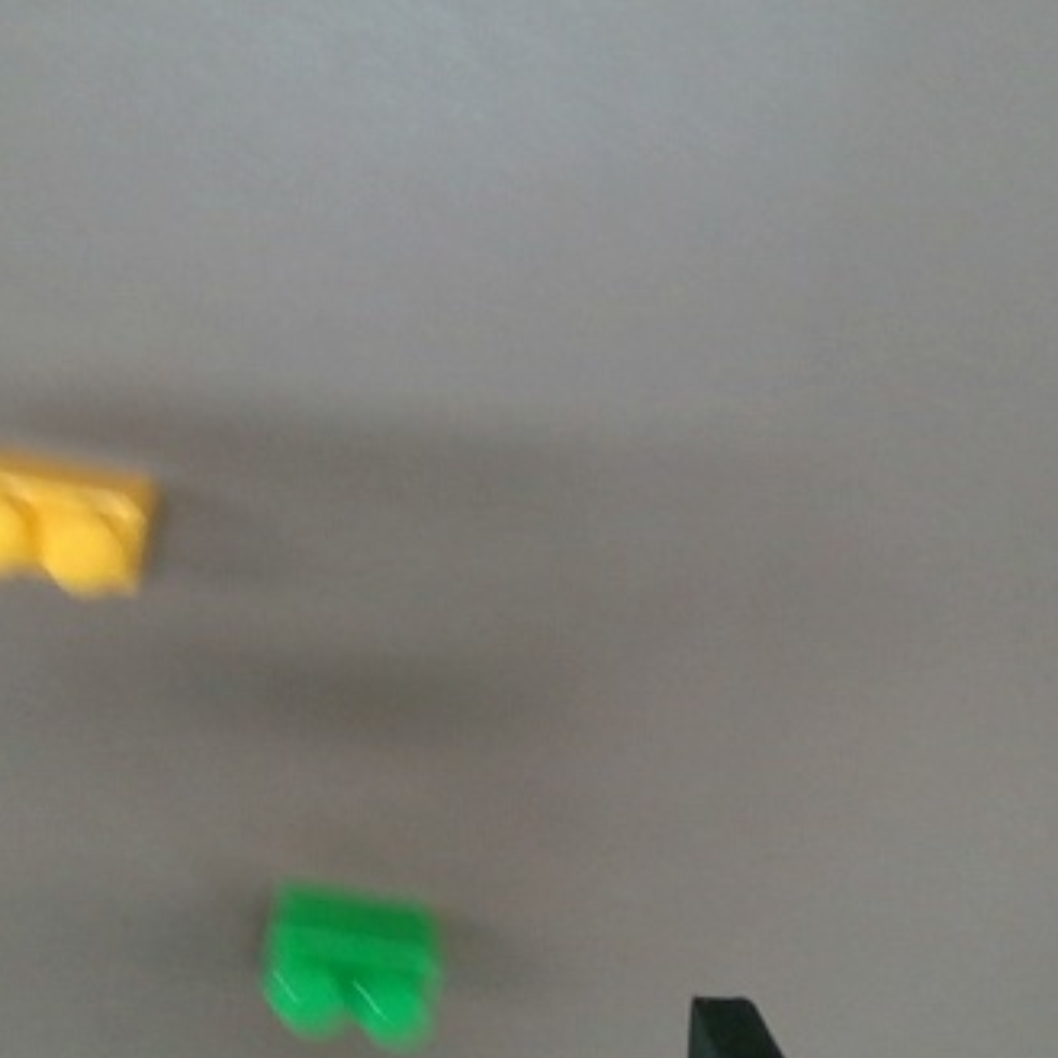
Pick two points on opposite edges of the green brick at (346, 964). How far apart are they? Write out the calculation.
Physical size ≈ 6.8 cm
Edges: (263, 953), (438, 978)
Size in pixels = √((438 - 263)² + (978 - 953)²) = 177 px
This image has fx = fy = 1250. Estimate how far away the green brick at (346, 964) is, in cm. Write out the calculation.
Depth = focal length · physical size / size in pixels = 1250 · 6.8 / 177 = 48.0 cm
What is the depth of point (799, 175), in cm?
44.1
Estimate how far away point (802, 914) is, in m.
0.525
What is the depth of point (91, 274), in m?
0.438
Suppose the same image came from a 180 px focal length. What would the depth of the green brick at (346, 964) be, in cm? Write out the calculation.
Depth = focal length · physical size / size in pixels = 180 · 6.8 / 177 = 6.9 cm
